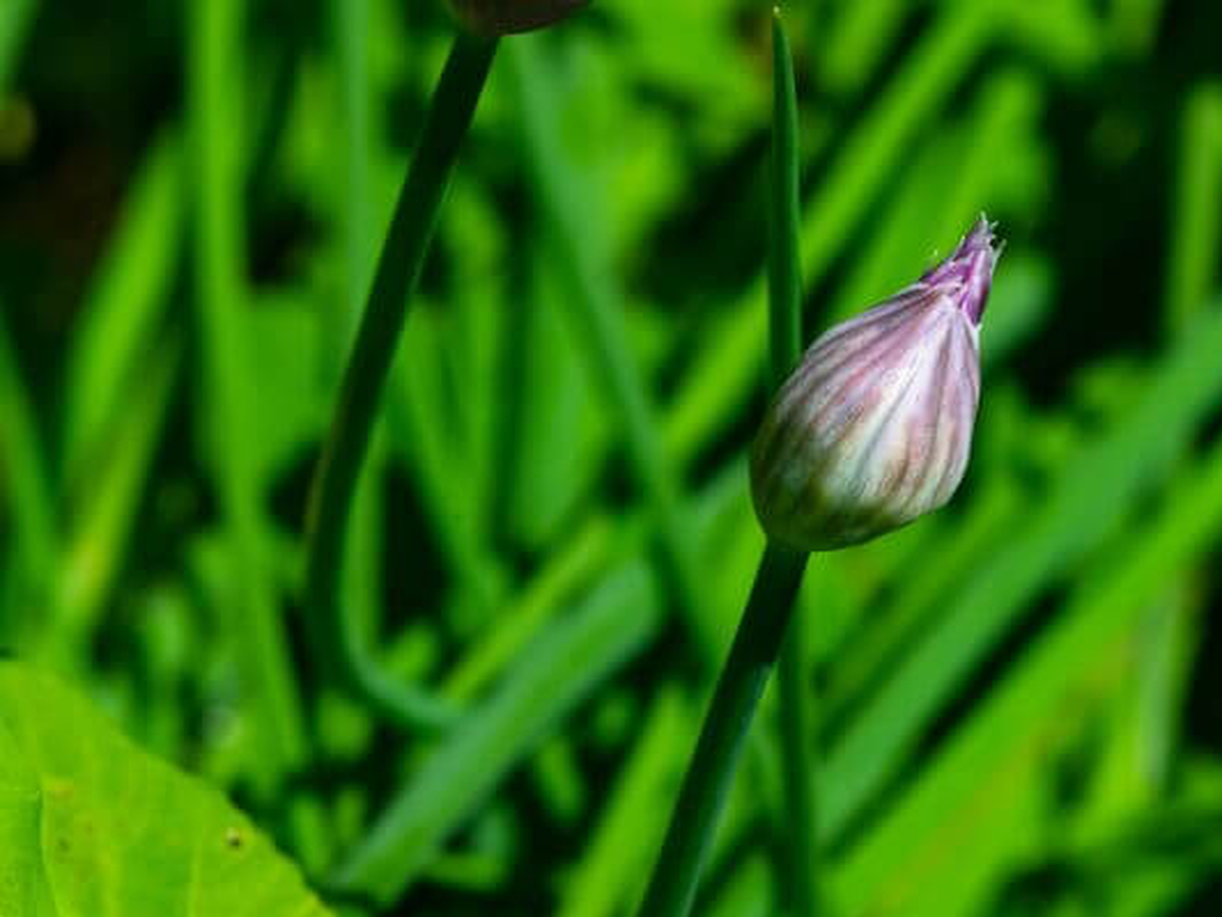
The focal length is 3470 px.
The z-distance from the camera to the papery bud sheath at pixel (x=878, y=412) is 8in.
